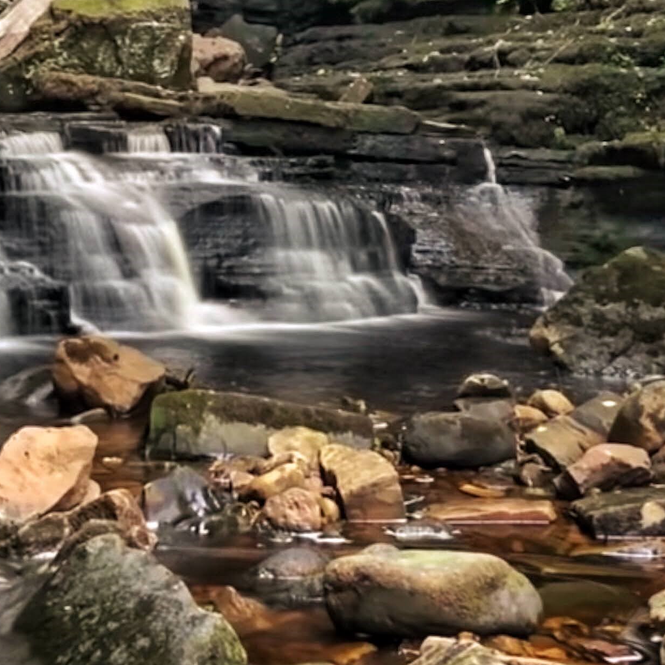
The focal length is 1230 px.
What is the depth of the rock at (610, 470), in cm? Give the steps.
Edge pixels: (557, 482), (651, 462)
Real size: about 39.9 cm
Apparent size = sqrt((651 - 557)^2 + (482 - 462)^2) = 96 px
Distance from the camera = focal length * real size / apparent size = 1230 * 39.9 / 96 = 511.2 cm
